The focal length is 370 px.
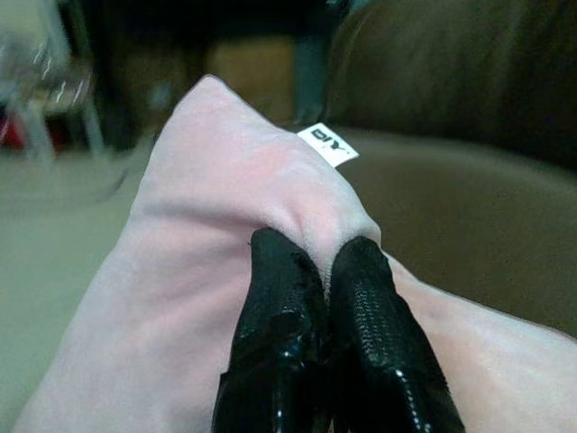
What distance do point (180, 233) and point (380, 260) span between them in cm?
7.9

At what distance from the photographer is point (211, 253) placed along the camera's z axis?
12.1 centimetres

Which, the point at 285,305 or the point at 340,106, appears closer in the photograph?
the point at 285,305

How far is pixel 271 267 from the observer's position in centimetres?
7.5

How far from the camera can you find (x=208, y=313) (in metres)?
0.118

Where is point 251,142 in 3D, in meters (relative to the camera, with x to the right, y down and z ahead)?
(-0.014, -0.026, 0.133)

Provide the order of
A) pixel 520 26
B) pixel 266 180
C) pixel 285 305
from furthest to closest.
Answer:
pixel 520 26, pixel 266 180, pixel 285 305

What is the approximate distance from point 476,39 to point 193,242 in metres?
0.668

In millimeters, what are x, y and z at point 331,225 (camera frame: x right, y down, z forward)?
(10, 3, 86)

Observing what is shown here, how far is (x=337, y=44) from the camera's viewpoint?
2.200 ft

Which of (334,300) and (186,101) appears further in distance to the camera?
(186,101)

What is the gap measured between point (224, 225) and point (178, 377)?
5.0 centimetres

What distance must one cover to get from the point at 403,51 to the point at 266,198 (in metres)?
0.634

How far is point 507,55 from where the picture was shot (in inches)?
23.18

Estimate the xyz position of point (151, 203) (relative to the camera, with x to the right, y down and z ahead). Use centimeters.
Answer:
(-5.4, -0.4, 14.4)

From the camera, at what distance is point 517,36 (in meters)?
0.581

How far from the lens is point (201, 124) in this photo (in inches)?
6.46

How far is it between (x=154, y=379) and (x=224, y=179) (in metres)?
0.071

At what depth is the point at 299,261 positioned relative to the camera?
76 mm

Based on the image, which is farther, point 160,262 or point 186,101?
point 186,101

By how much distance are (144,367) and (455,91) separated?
66.6 centimetres

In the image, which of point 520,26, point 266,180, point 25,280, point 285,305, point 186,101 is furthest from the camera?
point 25,280

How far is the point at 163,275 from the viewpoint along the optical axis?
0.132 m
